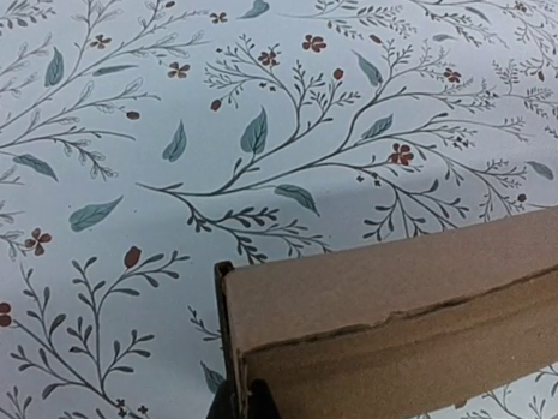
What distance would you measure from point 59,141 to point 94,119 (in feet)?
0.081

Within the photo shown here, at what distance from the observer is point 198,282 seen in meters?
0.196

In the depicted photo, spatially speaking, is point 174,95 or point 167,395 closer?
point 167,395

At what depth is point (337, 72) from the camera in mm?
255

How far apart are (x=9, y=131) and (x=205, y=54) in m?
0.135

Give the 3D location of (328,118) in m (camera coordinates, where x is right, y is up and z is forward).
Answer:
(0.030, 0.054, 0.241)

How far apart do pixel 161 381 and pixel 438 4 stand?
1.122 ft

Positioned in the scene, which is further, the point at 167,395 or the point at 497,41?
the point at 497,41

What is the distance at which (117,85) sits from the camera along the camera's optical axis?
230 millimetres

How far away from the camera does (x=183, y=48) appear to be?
246 mm

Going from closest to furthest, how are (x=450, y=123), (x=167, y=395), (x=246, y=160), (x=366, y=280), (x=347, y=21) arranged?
1. (x=366, y=280)
2. (x=167, y=395)
3. (x=246, y=160)
4. (x=450, y=123)
5. (x=347, y=21)

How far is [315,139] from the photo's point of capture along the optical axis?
0.234 m

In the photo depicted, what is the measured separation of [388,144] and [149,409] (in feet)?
0.645

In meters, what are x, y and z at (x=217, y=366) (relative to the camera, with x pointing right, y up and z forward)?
(-0.028, -0.075, 0.184)

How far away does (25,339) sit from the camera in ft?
0.564

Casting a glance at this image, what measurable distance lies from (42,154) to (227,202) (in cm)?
11.3

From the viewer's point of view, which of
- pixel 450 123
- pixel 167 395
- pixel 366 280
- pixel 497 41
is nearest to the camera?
pixel 366 280

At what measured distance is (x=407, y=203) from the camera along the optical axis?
0.228 metres

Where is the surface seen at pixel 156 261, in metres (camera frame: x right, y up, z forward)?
(-0.061, -0.026, 0.197)

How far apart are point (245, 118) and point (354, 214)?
0.083 metres

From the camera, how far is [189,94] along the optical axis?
23.4cm

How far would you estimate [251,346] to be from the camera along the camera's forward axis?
0.216 ft

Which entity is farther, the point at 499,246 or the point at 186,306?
the point at 186,306
